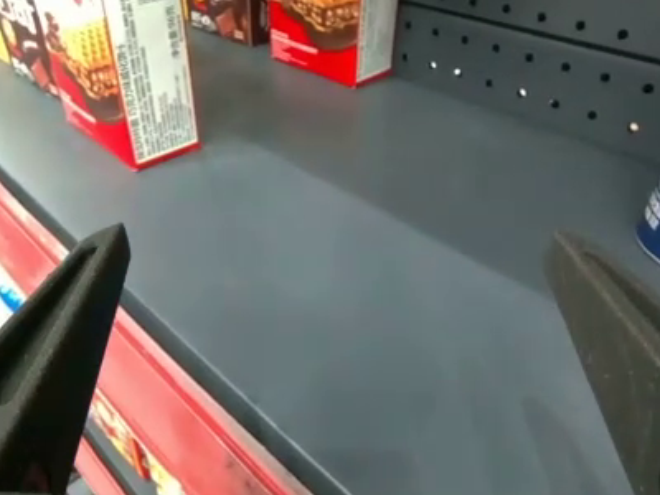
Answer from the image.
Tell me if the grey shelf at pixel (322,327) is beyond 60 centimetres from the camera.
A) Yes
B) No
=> B
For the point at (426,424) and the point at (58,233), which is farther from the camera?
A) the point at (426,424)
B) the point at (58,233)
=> B
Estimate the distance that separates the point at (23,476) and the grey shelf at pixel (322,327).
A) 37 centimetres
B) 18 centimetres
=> B
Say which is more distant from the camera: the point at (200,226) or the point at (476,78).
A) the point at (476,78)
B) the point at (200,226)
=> A
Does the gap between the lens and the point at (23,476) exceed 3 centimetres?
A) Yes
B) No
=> A
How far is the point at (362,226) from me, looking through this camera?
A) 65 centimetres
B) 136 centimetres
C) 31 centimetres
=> C
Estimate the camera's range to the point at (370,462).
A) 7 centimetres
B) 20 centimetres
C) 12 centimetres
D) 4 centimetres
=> B
